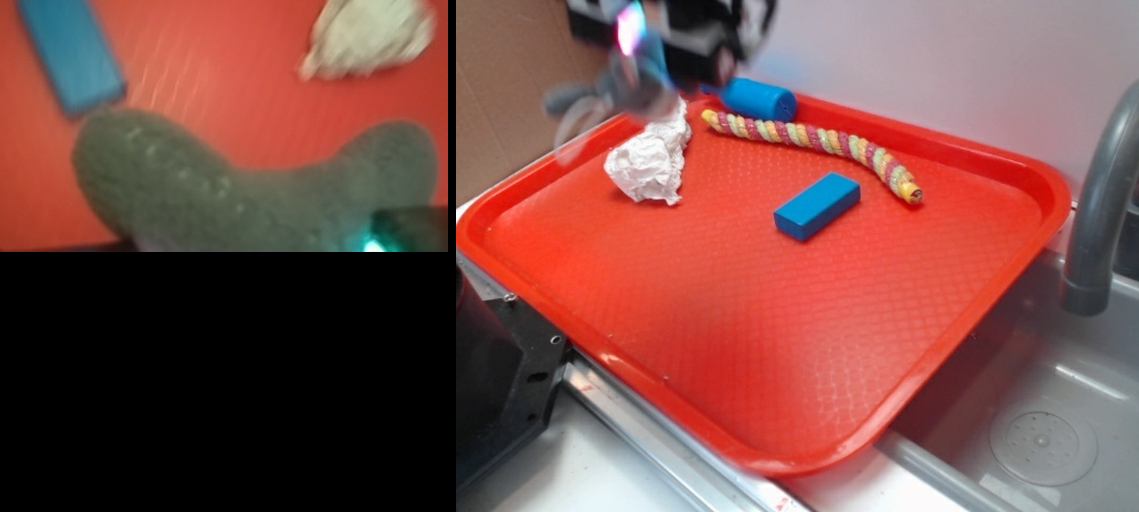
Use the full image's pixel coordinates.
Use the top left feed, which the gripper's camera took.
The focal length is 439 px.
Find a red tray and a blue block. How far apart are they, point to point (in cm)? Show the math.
Red tray: at (220, 98), depth ~ 21.1 cm
Blue block: at (68, 41), depth ~ 17.9 cm
Difference in the image plane ~ 6.4 cm
Depth difference = 21.1 - 17.9 = 3.2 cm
Total distance = sqrt(difference in the image plane**2 + depth difference**2) = sqrt(6.4**2 + 3.2**2) = 7.2 cm
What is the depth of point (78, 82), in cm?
18.0
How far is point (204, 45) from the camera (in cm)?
21.0
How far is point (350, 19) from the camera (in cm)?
21.9
